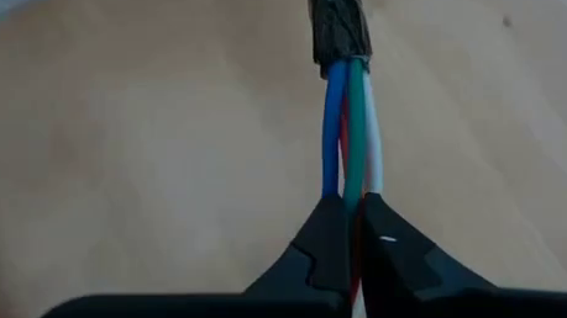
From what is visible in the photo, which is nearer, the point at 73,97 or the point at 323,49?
the point at 323,49

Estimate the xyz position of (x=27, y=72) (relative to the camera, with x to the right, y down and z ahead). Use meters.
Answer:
(-0.133, -0.046, 0.215)

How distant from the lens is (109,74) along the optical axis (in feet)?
0.705

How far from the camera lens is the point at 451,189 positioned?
192 mm

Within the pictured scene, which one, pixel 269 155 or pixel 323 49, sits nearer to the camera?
pixel 323 49

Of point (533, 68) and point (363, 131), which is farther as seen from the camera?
point (533, 68)

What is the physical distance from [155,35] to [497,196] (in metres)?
0.194

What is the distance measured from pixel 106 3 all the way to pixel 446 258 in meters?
0.222

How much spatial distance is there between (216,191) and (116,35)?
0.102 metres

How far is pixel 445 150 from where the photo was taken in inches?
7.74

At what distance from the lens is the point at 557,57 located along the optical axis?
204 millimetres

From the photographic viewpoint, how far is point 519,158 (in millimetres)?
193

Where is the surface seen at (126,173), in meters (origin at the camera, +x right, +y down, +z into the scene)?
(-0.077, 0.007, 0.204)

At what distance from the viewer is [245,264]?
191 mm

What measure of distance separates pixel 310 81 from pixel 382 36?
4.7 cm

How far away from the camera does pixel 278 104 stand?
8.13 inches

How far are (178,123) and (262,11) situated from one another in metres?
0.075

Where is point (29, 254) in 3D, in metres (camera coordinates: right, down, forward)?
(-0.120, 0.045, 0.198)

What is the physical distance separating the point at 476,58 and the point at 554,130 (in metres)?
0.054

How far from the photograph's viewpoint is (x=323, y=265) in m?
0.068

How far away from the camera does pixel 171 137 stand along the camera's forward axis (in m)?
0.207

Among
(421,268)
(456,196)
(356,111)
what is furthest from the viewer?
(456,196)

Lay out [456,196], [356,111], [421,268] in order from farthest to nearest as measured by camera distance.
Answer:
[456,196] → [356,111] → [421,268]
